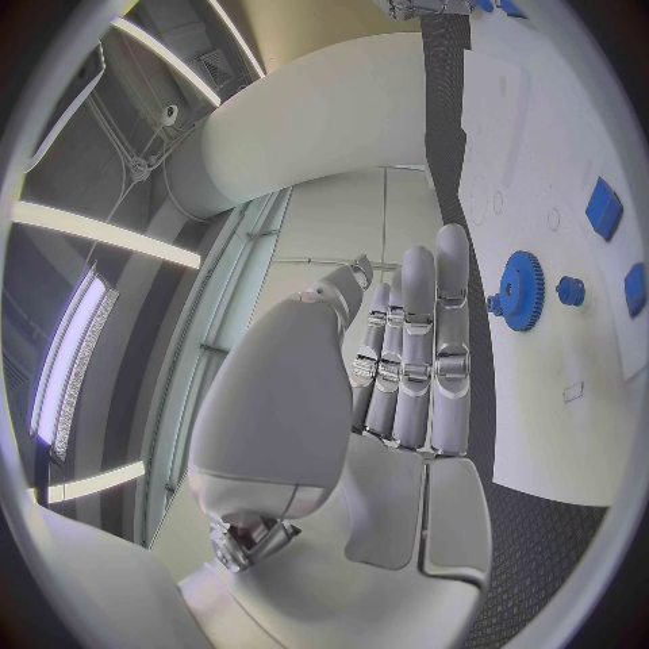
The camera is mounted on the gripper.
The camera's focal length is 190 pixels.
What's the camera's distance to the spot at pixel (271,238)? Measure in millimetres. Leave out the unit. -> 2095
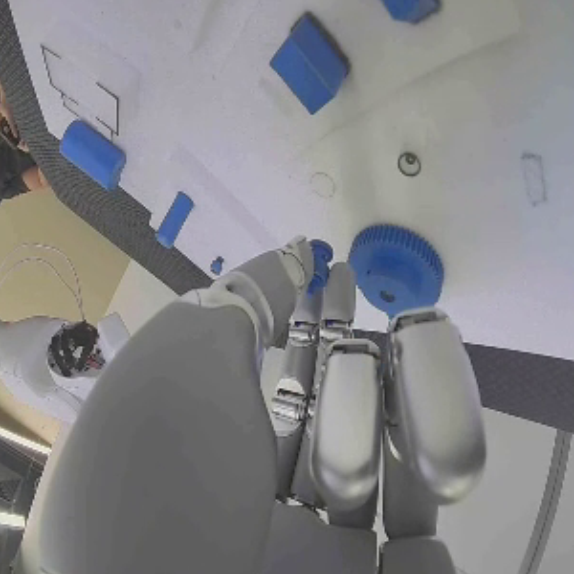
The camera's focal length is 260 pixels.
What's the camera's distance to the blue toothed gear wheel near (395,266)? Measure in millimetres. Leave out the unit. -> 140
